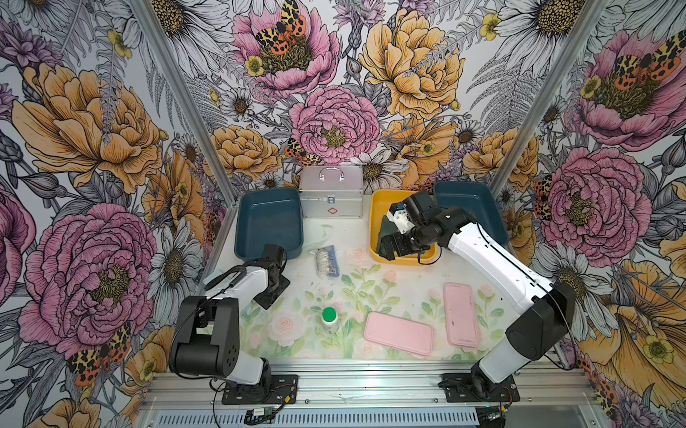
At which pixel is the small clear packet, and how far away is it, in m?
(326, 264), 0.984 m
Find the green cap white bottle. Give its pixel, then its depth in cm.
(329, 316), 79.1 cm
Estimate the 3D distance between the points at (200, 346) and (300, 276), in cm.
54.2
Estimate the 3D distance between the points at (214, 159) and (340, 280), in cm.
69.3
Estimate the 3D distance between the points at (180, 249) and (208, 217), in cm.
21.5
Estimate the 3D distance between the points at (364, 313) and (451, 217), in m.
0.483
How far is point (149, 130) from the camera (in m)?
0.762
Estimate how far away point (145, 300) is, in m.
0.746
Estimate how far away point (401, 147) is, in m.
1.084
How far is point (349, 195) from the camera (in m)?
1.073
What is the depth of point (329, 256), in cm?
101.4
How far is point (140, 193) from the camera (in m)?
0.730
